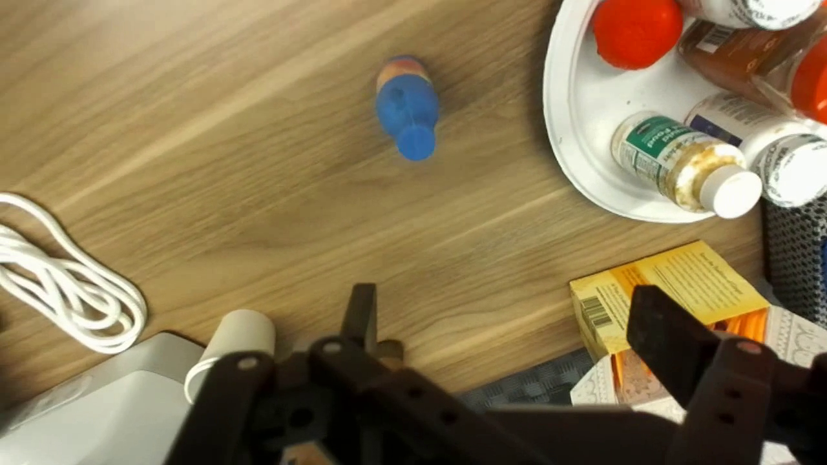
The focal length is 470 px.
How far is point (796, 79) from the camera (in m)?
0.220
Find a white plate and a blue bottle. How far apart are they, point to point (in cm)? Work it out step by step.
White plate: at (585, 148), depth ≈ 31.6 cm
Blue bottle: at (409, 110), depth ≈ 22.4 cm
Difference in the image plane ≈ 11.6 cm
Depth difference = 31.6 - 22.4 = 9.2 cm
Straight-line distance = sqrt(difference in the image plane^2 + depth difference^2) = sqrt(11.6^2 + 9.2^2) = 14.8 cm
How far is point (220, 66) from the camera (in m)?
0.287
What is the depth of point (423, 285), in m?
0.389
